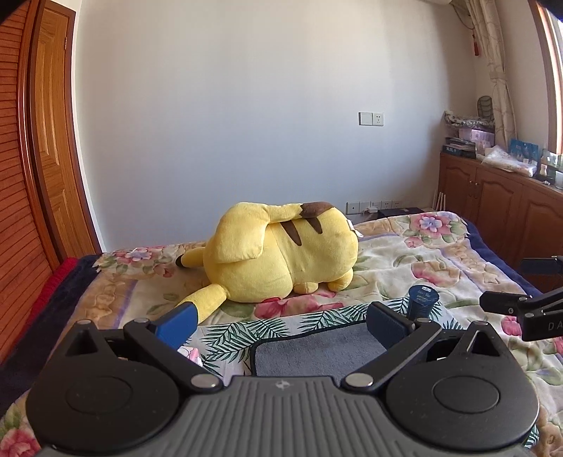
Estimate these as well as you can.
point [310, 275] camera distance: 62 centimeters.
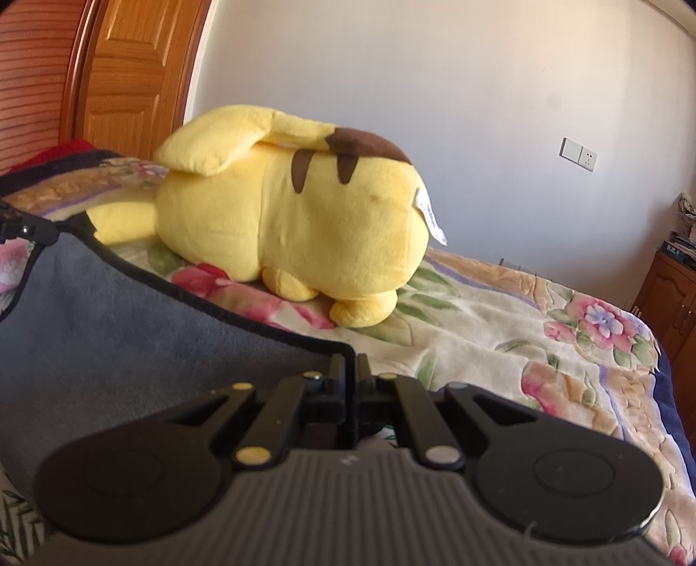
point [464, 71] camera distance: 100 centimeters.
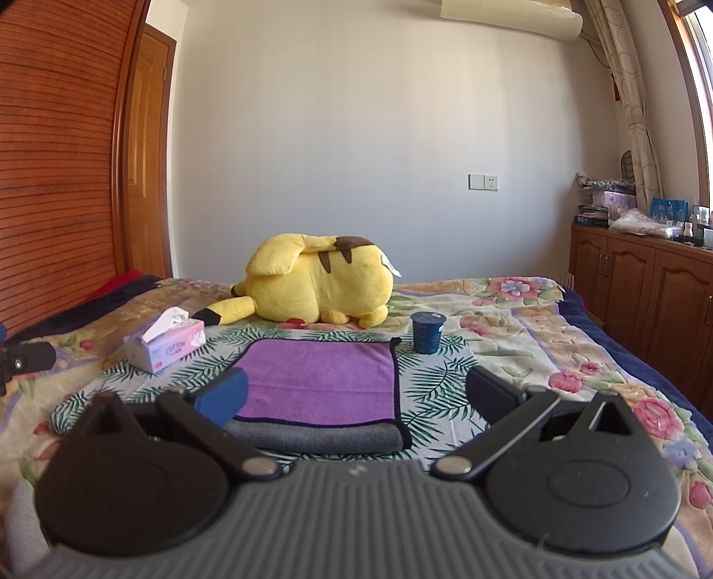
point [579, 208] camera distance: 155 centimeters.
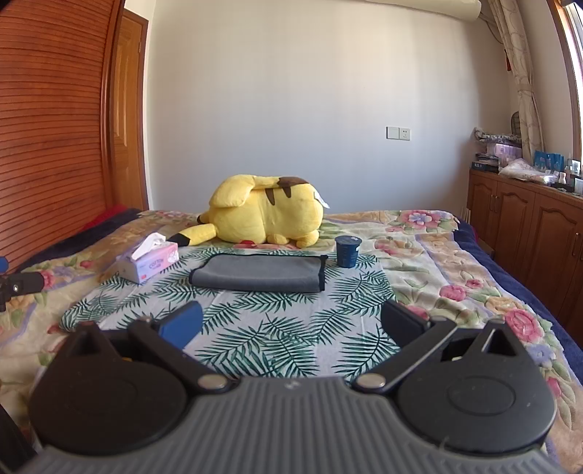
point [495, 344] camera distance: 7 centimeters.
